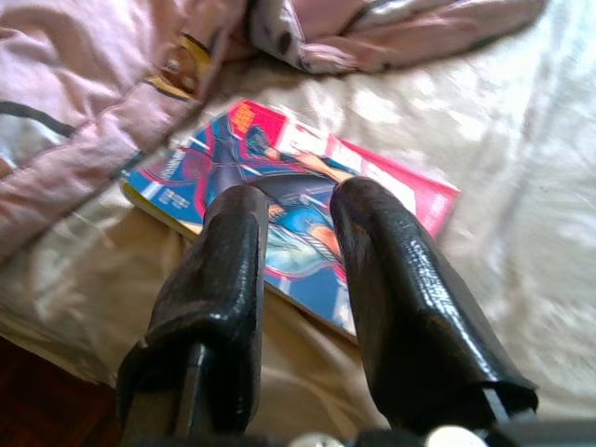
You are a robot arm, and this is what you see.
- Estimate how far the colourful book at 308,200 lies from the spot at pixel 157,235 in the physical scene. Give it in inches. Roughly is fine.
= 4
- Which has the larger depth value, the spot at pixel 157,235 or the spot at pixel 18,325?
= spot at pixel 18,325
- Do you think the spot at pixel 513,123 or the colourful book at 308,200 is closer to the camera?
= colourful book at 308,200
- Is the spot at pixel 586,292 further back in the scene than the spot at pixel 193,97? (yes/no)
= No
